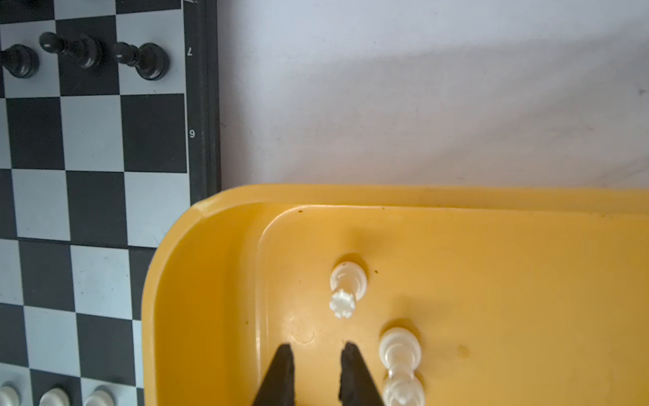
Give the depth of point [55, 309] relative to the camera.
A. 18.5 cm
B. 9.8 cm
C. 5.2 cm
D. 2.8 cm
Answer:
A. 18.5 cm
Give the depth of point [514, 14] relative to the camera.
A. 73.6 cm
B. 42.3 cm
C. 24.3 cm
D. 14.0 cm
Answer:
D. 14.0 cm
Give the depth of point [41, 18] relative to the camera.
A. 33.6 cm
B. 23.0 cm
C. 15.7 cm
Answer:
C. 15.7 cm
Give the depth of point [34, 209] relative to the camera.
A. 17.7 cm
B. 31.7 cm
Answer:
A. 17.7 cm
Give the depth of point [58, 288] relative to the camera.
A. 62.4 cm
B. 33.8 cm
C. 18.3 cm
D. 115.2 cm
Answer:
C. 18.3 cm
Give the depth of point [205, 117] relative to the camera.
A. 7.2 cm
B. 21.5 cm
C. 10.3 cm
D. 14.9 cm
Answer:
D. 14.9 cm
